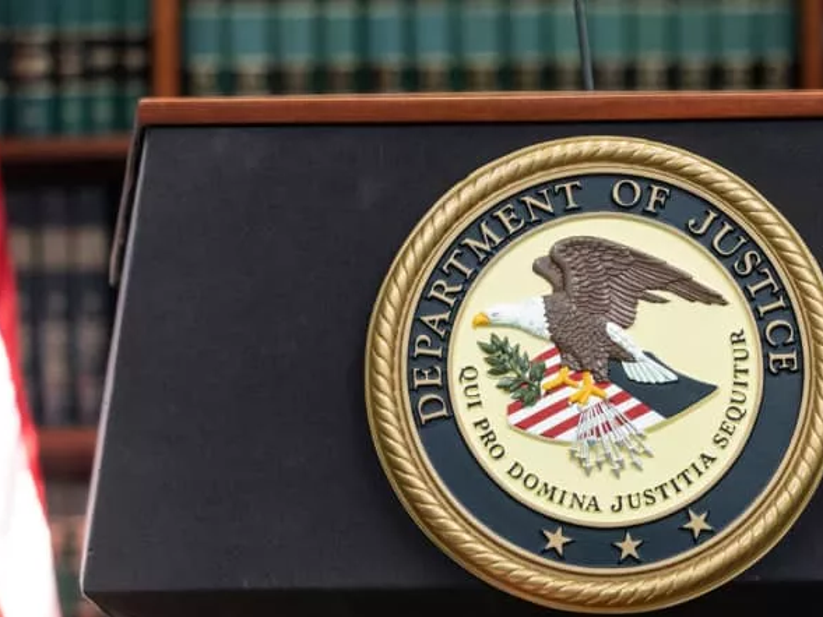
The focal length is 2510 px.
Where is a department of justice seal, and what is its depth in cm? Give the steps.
Pixel: (604, 376)
Edges: (411, 238), (797, 514)
Size in the image = √((797 - 411)² + (514 - 238)²) = 475 px
Physical size ≈ 34.6 cm
Distance = focal length · physical size / size in the image = 2510 · 34.6 / 475 = 182.8 cm
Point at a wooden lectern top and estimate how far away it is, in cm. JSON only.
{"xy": [591, 109], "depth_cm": 188.0}
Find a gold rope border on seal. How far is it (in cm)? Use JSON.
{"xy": [465, 526], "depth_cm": 179.4}
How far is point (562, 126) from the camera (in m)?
1.885
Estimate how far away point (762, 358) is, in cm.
184.1
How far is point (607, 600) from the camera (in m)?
1.795
